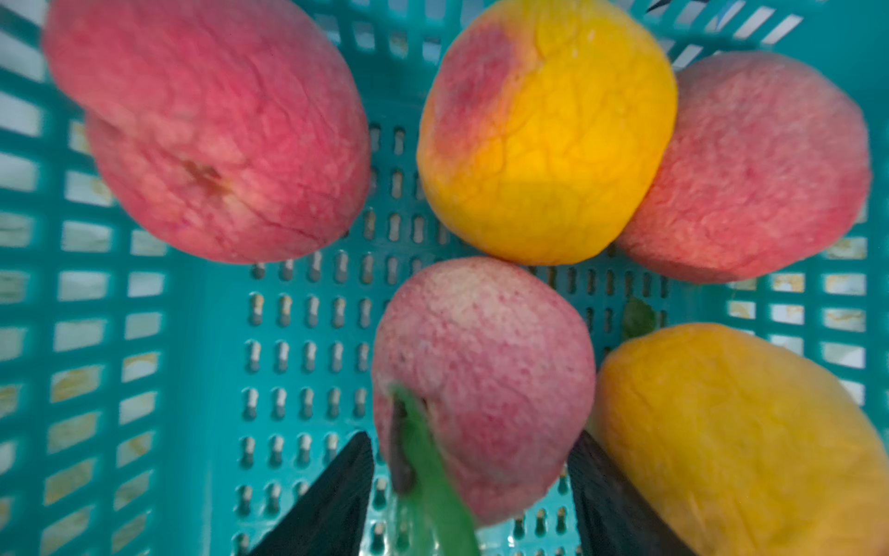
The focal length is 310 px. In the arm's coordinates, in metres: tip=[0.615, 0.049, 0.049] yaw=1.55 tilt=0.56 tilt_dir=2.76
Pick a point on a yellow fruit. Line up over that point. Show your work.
Yellow fruit: pixel (551, 109)
Where the gripper would land: (463, 449)
Error right in the picture ~ 0.010 m
Error up in the picture ~ 0.082 m
Picture right, in the arm's axes = (cos(yaw), sin(yaw)) = (cos(1.55), sin(1.55)) = (0.021, 1.000)
Picture up, in the arm's axes = (-sin(yaw), cos(yaw)) = (-1.000, 0.021)
Move = error right * picture right + error up * picture up = 0.010 * (0.021, 1.000) + 0.082 * (-1.000, 0.021) = (-0.082, 0.012) m
Target = tip + move = (0.615, 0.049) + (-0.082, 0.012) = (0.533, 0.061) m
Distance to move = sqrt((-0.082)**2 + 0.012**2) = 0.083 m
Lined up to begin with (within 0.02 m)? 0.083 >= 0.02, so no
